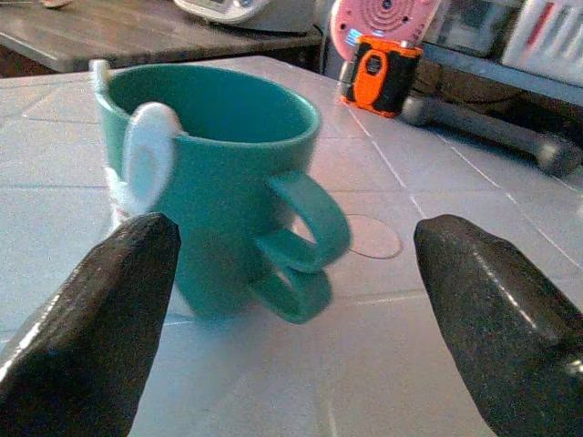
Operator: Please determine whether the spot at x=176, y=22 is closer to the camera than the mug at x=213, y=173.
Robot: No.
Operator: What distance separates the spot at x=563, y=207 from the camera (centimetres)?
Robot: 33.2 cm.
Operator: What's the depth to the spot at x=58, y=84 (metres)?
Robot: 0.358 m.
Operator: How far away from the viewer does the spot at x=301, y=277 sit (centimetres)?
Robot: 13.7 cm.
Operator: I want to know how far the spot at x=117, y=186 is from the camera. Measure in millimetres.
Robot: 126 mm.
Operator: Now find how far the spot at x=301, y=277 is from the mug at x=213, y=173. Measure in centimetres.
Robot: 5.1 cm.
